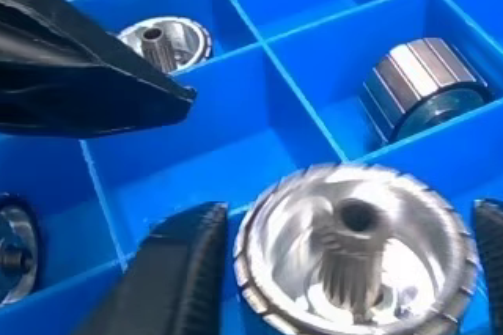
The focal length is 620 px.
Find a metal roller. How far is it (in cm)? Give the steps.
Position in the image: (356, 260)
Edge pixels: (236, 247), (456, 333)
Size in pixels = √((456 − 236)² + (333 − 247)²) = 236 px
Physical size ≈ 3.4 cm
Depth = focal length × physical size / size in pixels = 620 × 3.4 / 236 = 8.9 cm
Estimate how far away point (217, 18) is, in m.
0.195
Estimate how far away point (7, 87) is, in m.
0.091
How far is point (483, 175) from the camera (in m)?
0.167
